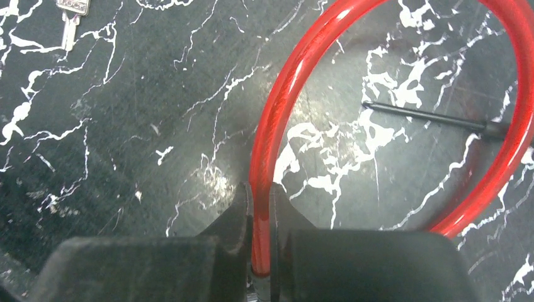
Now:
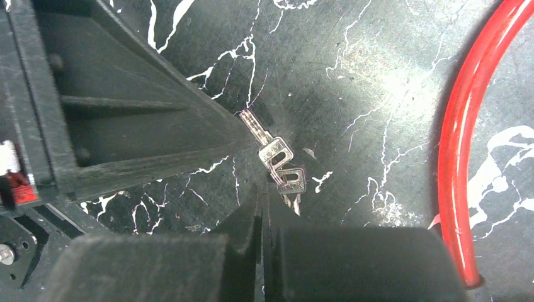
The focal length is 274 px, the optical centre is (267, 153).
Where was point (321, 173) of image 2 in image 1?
[163, 147]
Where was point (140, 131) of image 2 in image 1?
out of view
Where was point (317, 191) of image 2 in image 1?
[159, 163]
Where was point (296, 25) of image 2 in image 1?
[152, 22]
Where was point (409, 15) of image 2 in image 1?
[237, 31]
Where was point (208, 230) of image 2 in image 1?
[52, 198]
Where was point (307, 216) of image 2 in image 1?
[149, 186]
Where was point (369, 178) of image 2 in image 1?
[202, 155]
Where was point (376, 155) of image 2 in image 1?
[208, 136]
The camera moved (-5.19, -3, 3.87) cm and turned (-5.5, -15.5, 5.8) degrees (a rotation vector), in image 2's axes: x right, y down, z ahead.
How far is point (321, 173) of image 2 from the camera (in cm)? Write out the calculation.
Match in image 1: (163, 147)
Lens distortion: small
With the camera's turn undone = (163, 147) rotated by (5.5, 15.5, -5.8) degrees = (240, 128)
Disparity in x = 240 − 321 = -81 px
Pixels from centre = 240 − 267 = -27 px
Depth = (focal length × move right − pixels from centre × move ahead) ÷ disparity = (274 × (-5.19) − (-27) × 3.87) ÷ (-81) = (-1422.06 − (-104.49)) ÷ (-81) = -1317.57 ÷ (-81) = 16.3 cm
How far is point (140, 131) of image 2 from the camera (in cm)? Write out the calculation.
Match in image 1: out of view, so can't triangulate
Estimated depth ≈ 10.0 cm
